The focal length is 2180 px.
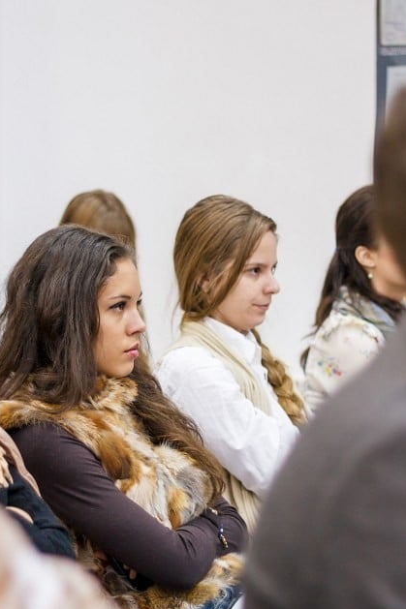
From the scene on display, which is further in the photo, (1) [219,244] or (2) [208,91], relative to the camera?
(2) [208,91]

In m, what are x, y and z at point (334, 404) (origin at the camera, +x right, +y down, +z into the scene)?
(0.12, 0.09, 1.96)

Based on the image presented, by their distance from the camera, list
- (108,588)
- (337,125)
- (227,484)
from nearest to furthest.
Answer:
1. (108,588)
2. (227,484)
3. (337,125)

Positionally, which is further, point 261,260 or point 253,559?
point 261,260

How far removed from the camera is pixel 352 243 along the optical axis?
6449mm

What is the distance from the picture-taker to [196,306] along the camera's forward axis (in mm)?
6227

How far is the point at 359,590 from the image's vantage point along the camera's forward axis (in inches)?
72.0

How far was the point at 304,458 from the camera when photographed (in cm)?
193

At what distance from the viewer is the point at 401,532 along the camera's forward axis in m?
1.83

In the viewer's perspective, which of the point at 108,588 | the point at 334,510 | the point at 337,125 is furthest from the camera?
the point at 337,125

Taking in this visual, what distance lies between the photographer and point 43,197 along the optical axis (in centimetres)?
859

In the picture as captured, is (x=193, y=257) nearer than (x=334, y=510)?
No

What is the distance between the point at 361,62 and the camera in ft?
26.9

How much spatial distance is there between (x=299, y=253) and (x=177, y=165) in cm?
63

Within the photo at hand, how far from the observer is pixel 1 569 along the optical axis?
1.53 meters

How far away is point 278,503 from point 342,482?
0.38ft

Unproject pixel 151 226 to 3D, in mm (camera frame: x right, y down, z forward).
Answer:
(-202, -309, 8598)

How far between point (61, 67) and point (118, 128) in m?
0.33

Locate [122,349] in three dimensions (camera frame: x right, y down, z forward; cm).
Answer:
(-18, 10, 480)

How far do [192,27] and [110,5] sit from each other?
0.37 metres

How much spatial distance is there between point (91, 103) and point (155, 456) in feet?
13.7

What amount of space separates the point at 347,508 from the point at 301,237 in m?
6.53

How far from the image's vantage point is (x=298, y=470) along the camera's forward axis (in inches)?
76.1
